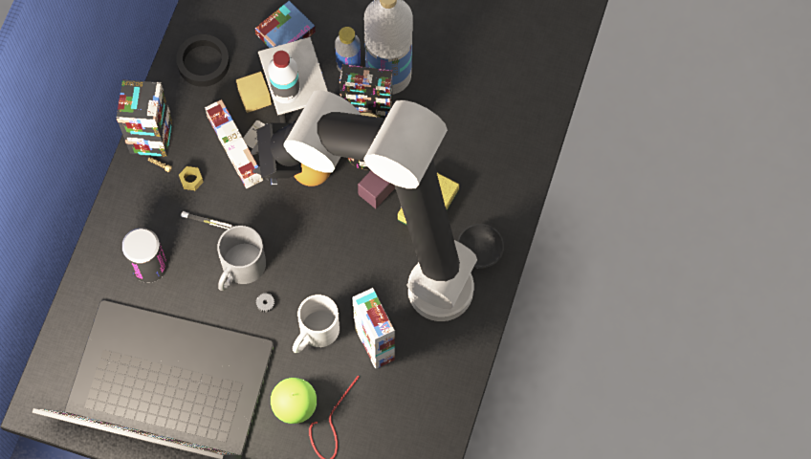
dist the spot at (174, 349) to the laptop at (167, 381) in feet? Reply in plain English.
The spot at (174, 349) and the laptop at (167, 381) are 0.2 feet apart.
Out of the spot at (705, 172) and the mug at (240, 256), which is closer in? Reply in plain English.
Between the mug at (240, 256) and the spot at (705, 172), the nearer to the camera turns out to be the mug at (240, 256).
distance from camera to the bottle at (283, 77) in feet? Reply in plain English.
The distance between the camera and the bottle at (283, 77) comes out to 9.8 feet.
As seen in the photo, which lies farther from the camera: the spot at (117, 98) or the laptop at (167, 381)? Reply in plain English.
Between the spot at (117, 98) and the laptop at (167, 381), the one lying at greater depth is the spot at (117, 98).
Find the real distance, not the image one, between the mug at (240, 256) and the cube at (253, 92). Answer in feet. Reply in plain English.
Measured point to point, the mug at (240, 256) and the cube at (253, 92) are 1.0 feet apart.
How far are the bottle at (283, 77) and the spot at (117, 98) from each other in feet? Reply in plain English.
The 3D distance between the bottle at (283, 77) and the spot at (117, 98) comes to 2.7 feet.
